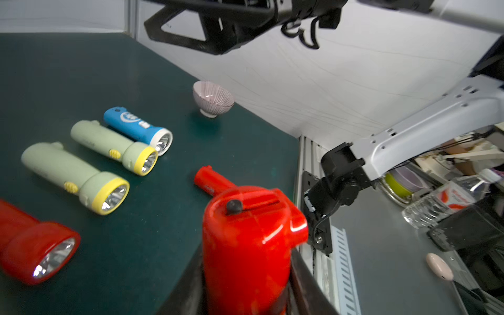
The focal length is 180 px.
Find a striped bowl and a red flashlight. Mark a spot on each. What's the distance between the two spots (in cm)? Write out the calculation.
Striped bowl: at (207, 90), depth ~ 50.8 cm
Red flashlight: at (254, 223), depth ~ 6.3 cm
Difference in the image plane ~ 22.7 cm
Depth difference = 50.8 - 6.3 = 44.5 cm
Straight-line distance = sqrt(difference in the image plane**2 + depth difference**2) = sqrt(22.7**2 + 44.5**2) = 50.0 cm
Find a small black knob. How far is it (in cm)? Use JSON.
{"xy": [235, 206], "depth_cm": 6.8}
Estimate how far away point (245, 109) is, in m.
0.64
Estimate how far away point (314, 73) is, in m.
0.57
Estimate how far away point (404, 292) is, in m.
0.37
